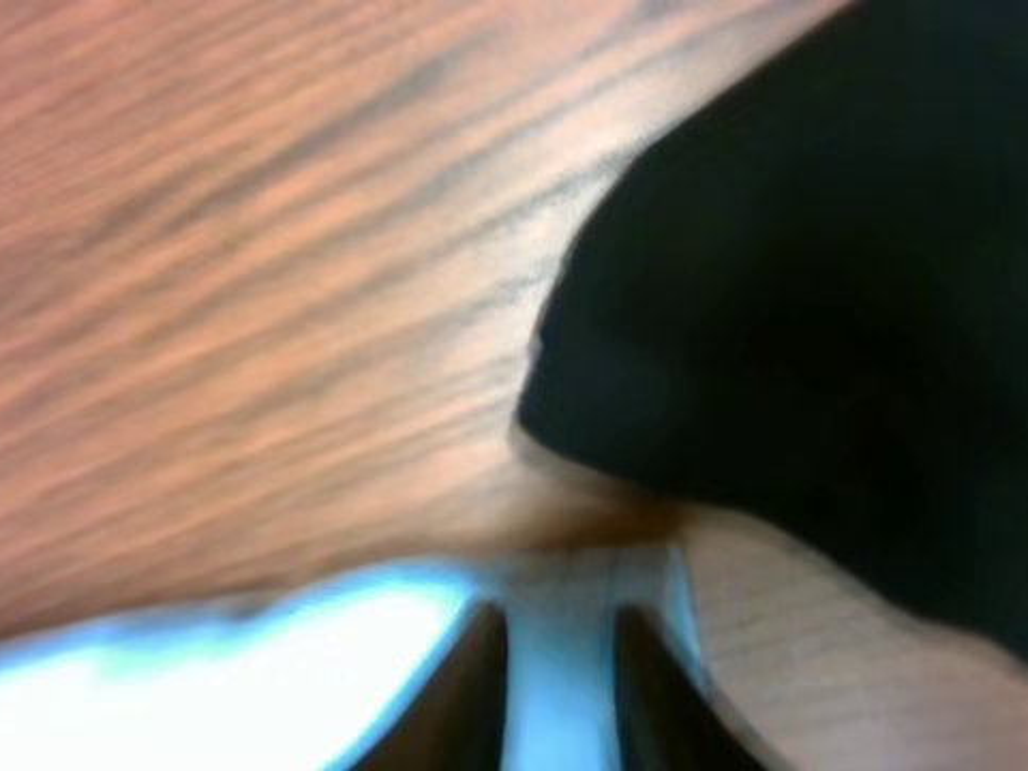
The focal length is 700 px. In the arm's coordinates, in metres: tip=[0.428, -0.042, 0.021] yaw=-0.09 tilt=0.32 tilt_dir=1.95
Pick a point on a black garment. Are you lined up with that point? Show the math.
Black garment: at (894, 328)
Where the gripper would land: (579, 560)
Offset right in the picture ≈ 0.044 m
Offset up in the picture ≈ 0.042 m
Picture right, in the arm's axes = (cos(yaw), sin(yaw)) = (cos(-0.09), sin(-0.09)) = (0.996, -0.090)
Picture up, in the arm's axes = (-sin(yaw), cos(yaw)) = (0.090, 0.996)
Move = offset right * picture right + offset up * picture up = 0.044 * (0.996, -0.090) + 0.042 * (0.090, 0.996) = (0.048, 0.038) m
Target = tip + move = (0.428, -0.042) + (0.048, 0.038) = (0.476, -0.004) m
Length of the move = sqrt(0.048^2 + 0.038^2) = 0.061 m
Lined up (within 0.02 m)? 0.061 >= 0.02, so no
